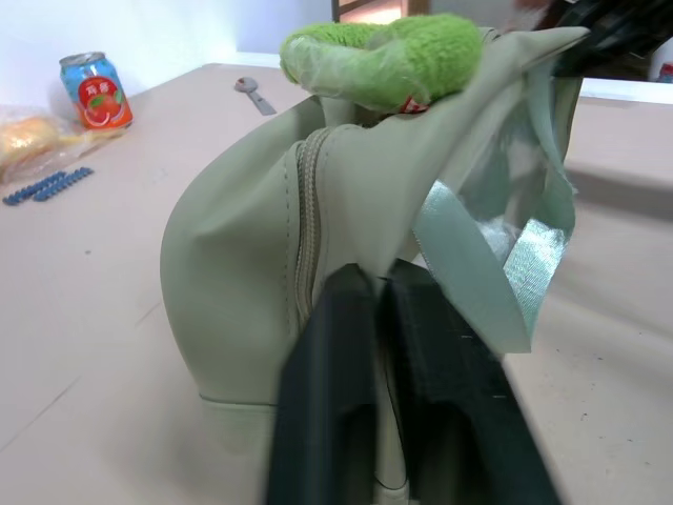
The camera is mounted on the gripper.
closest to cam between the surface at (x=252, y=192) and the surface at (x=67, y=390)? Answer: surface at (x=252, y=192)
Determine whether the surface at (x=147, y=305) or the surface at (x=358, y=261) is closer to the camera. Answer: surface at (x=358, y=261)
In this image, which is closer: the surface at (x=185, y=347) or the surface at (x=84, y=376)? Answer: surface at (x=185, y=347)
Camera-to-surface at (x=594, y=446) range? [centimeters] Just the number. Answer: 18.6
